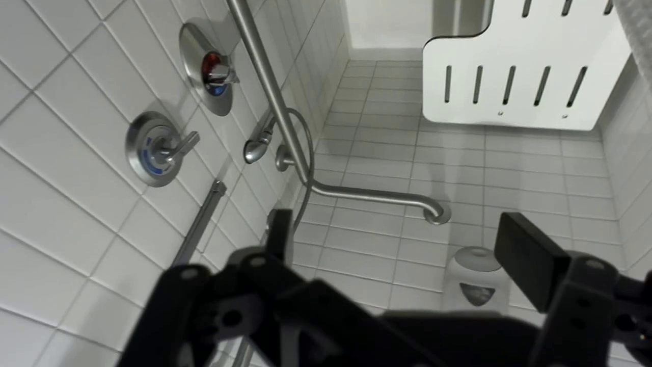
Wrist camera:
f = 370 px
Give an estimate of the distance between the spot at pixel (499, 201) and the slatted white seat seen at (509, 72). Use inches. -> 14.8 inches
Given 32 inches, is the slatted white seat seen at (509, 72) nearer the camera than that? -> No
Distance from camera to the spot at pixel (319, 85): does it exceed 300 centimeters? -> No
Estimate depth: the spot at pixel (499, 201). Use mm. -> 1116 millimeters
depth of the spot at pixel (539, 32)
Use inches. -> 37.6 inches
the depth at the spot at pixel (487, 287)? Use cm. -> 87.3 centimeters
